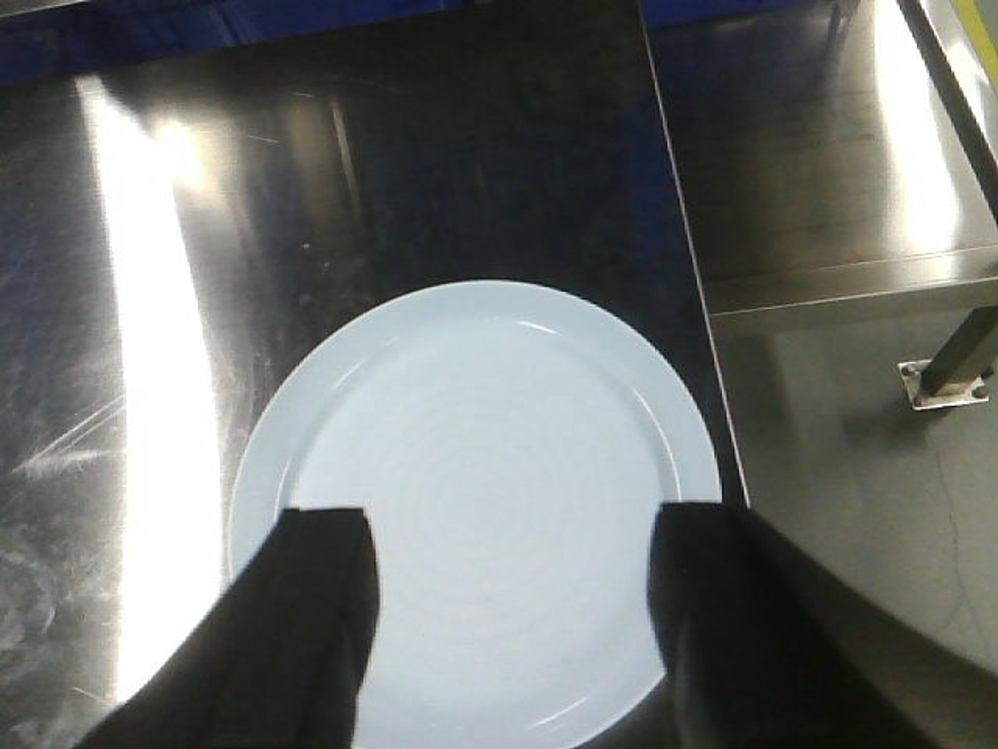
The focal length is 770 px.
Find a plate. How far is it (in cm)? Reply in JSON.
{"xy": [507, 433], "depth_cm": 31.6}
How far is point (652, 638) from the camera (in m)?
0.266
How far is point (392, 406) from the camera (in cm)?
33.0
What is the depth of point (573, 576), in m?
0.285
